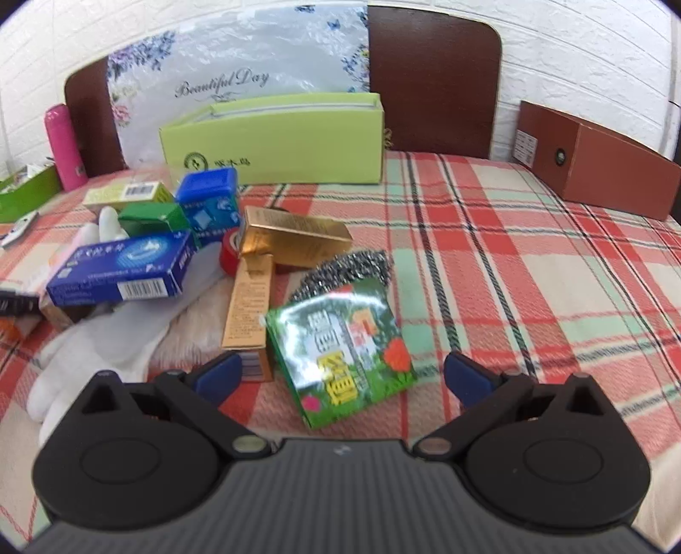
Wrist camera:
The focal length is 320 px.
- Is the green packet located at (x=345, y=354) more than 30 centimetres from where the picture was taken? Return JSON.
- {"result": false}
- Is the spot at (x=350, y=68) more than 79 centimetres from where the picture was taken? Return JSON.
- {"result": false}
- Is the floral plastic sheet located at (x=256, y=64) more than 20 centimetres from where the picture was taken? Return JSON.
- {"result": true}
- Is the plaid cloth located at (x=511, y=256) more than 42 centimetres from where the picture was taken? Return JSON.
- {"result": false}
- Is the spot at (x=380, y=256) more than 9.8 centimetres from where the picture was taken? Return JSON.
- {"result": true}
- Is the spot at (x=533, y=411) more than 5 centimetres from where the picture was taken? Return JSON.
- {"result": true}
